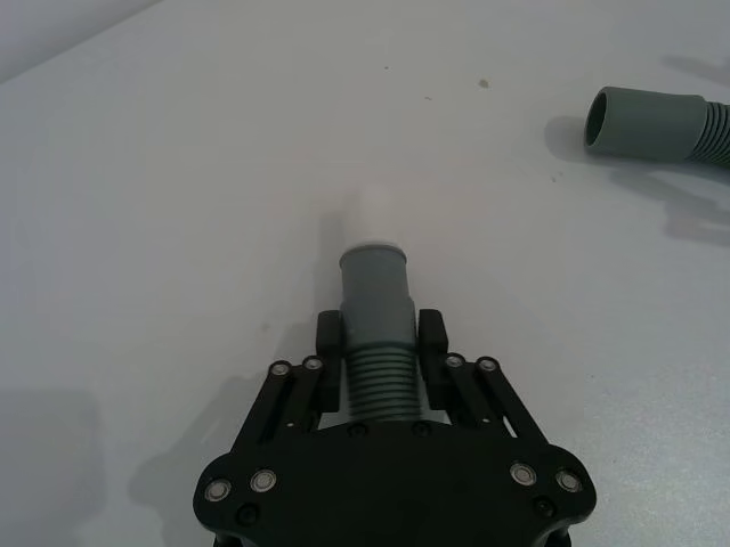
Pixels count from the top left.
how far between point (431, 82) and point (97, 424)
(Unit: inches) roughly 7.1 inches
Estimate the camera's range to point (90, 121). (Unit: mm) roughly 165 millimeters
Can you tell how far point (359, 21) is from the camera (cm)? roughly 20.7 centimeters
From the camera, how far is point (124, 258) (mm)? roughly 145 millimeters
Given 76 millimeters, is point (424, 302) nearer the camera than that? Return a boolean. false
